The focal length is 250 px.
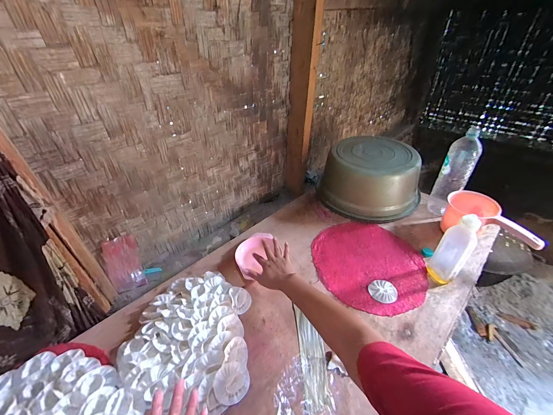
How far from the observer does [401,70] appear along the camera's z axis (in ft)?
5.229

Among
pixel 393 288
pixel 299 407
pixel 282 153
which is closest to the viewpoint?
pixel 299 407

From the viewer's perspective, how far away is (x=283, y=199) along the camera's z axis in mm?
1215

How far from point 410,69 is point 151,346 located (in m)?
2.065

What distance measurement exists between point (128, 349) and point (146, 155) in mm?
502

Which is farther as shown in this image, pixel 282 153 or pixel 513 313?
pixel 513 313

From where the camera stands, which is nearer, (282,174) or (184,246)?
(184,246)

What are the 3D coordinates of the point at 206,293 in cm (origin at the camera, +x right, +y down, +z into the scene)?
(-19.1, 23.3, 67.7)

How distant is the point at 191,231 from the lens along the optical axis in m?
0.972

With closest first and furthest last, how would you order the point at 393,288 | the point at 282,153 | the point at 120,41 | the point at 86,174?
the point at 120,41
the point at 86,174
the point at 393,288
the point at 282,153

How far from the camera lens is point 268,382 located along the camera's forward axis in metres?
0.532

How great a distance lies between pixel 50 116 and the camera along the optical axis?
1.772ft

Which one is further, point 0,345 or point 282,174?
point 282,174

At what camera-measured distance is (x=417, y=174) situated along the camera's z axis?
2.967 ft

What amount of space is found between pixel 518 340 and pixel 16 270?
227.5 cm

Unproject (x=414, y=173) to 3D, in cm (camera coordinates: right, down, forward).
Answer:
(49.6, -12.0, 89.4)

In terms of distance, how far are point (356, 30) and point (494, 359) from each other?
1871mm

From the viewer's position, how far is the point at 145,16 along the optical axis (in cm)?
56.4

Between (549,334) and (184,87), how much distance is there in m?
2.276

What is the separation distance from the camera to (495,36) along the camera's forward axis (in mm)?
1465

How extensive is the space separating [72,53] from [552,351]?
2.453 m

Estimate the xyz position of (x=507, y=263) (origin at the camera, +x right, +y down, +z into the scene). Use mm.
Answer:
(1341, 325, 1443)

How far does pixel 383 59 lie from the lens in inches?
53.06
